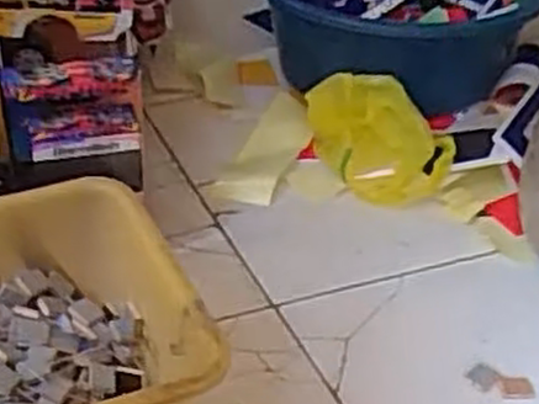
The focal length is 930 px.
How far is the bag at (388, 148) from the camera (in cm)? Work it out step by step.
Edges: (322, 80), (430, 197)
Real span: about 16.5 cm
Span in the image = sqrt((430 - 322)^2 + (197 - 80)^2) = 159 px
Depth = focal length * real span / span in the image = 930 * 16.5 / 159 = 96.5 cm
